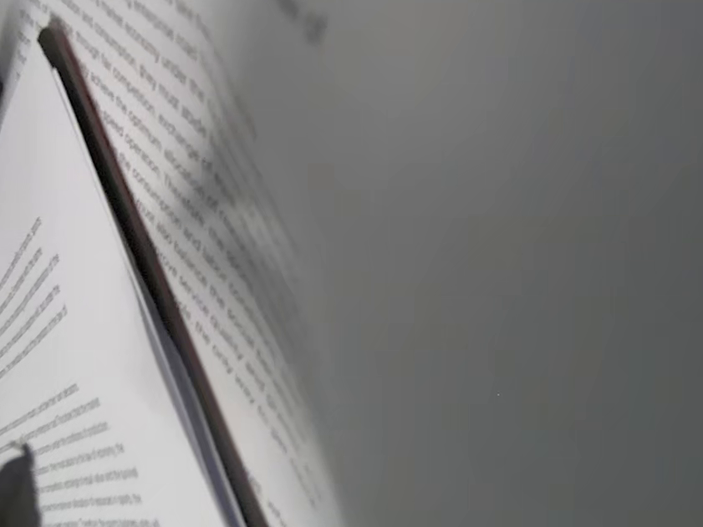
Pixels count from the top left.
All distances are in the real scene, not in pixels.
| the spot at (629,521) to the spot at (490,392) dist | 18 mm |
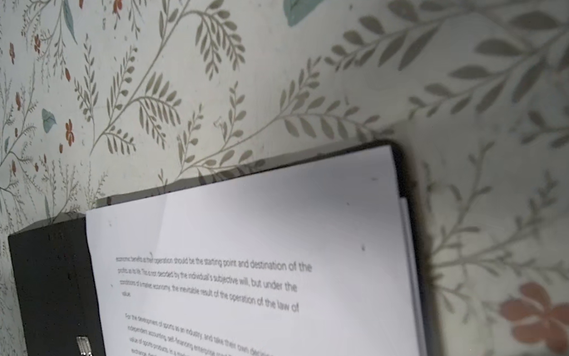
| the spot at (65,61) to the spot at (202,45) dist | 153 mm |
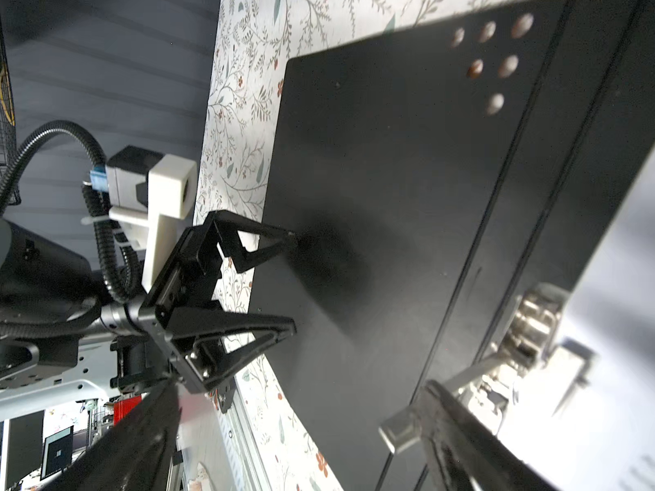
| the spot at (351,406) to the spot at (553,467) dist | 121 mm |
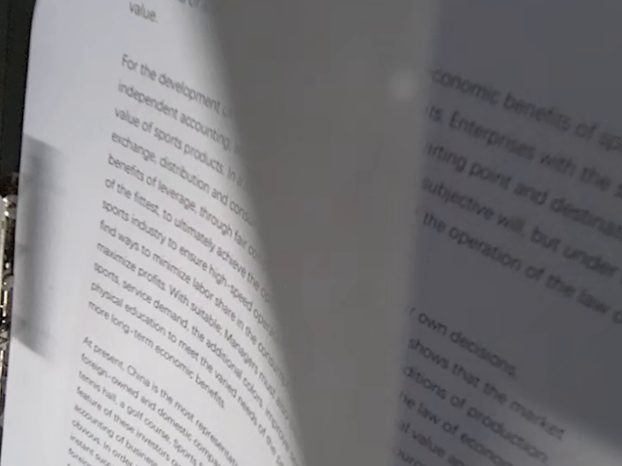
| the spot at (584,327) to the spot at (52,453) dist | 189 mm |
